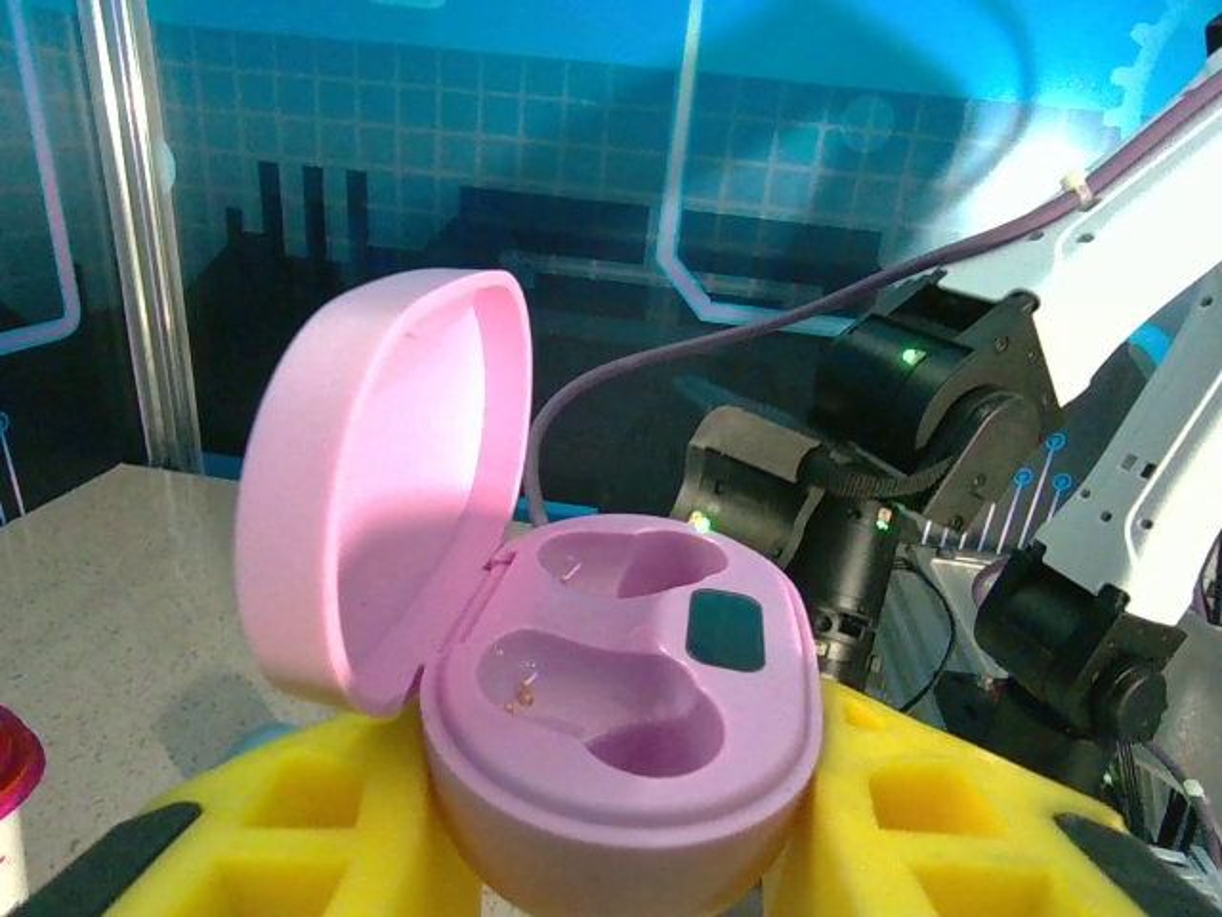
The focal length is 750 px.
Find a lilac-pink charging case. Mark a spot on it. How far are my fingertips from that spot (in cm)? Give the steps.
Where the fingertips would meet: pixel (620, 730), depth ≈ 9.3 cm
Lilac-pink charging case: pixel (371, 467), depth ≈ 8.0 cm
Ahead = object depth − fingertip depth = 8.0 − 9.3 = -1.3 cm
Right of the fingertips ≈ -2.7 cm
Down from the fingertips ≈ -3.3 cm
Total distance = √(ahead² + right² + down²) = √((-1.3)² + (-2.7)² + (-3.3)²) = 4.5 cm
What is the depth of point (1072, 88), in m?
0.590
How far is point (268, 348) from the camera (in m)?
0.754
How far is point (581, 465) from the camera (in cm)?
75.6
